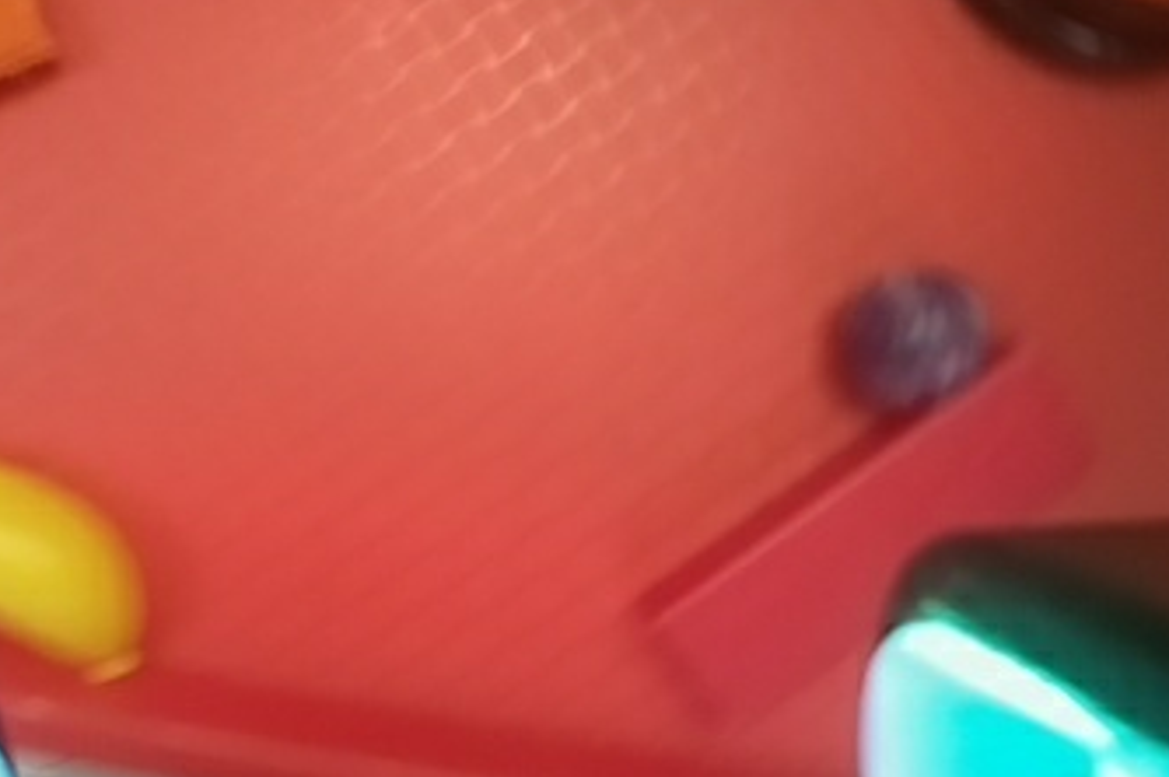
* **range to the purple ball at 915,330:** 0.211 meters.
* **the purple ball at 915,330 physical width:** 0.028 meters.
